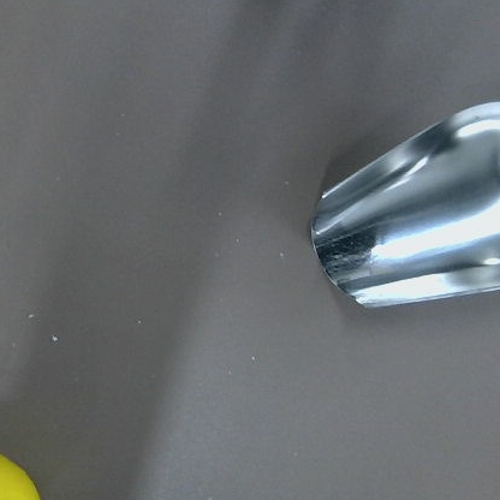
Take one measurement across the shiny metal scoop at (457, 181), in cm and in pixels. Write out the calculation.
Physical size ≈ 9.7 cm
Endpoints: (447, 118), (475, 291)
Size in the image = sqrt((475 - 447)^2 + (291 - 118)^2) = 175 px
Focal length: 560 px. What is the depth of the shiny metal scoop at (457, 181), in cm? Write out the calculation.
Depth = focal length * physical size / size in the image = 560 * 9.7 / 175 = 31.0 cm
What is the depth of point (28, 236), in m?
0.331
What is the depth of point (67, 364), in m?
0.329
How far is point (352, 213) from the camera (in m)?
0.317
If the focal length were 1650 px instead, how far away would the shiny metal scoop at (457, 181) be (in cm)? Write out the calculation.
Depth = focal length * physical size / size in the image = 1650 * 9.7 / 175 = 91.5 cm
